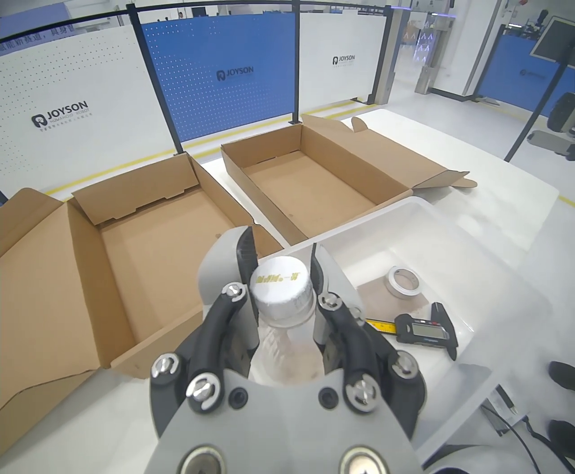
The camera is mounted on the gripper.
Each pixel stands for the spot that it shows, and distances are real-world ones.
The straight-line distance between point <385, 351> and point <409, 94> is 4.7 metres.
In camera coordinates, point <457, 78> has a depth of 3.2 metres.
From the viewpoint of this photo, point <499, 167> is 0.5 metres away.
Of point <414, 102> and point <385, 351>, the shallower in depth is point <385, 351>.
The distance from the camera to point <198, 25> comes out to 1.6 metres.
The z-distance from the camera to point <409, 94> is 3.5 metres.
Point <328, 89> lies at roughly 2.7 metres from the camera.
